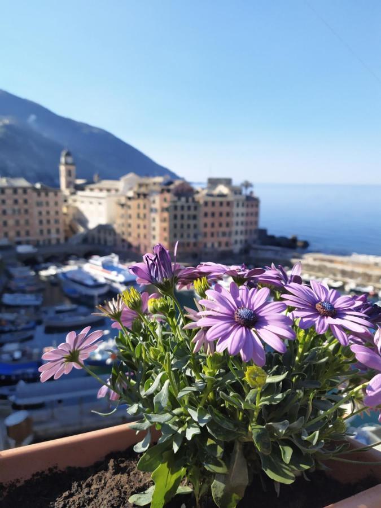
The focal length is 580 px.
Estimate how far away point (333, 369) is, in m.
0.398
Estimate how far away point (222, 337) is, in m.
0.382
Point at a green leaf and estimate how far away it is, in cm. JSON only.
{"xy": [162, 398], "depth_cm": 38.9}
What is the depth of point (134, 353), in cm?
40.6
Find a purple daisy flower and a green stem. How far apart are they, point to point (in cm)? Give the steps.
Purple daisy flower: at (245, 322), depth ≈ 38.3 cm
Green stem: at (336, 405), depth ≈ 38.7 cm
Offset in the image plane ≈ 8.2 cm
Depth offset = 38.7 − 38.3 = 0.4 cm
Straight-line distance = √(offset in the image plane² + depth offset²) = √(8.2² + 0.4²) = 8.2 cm
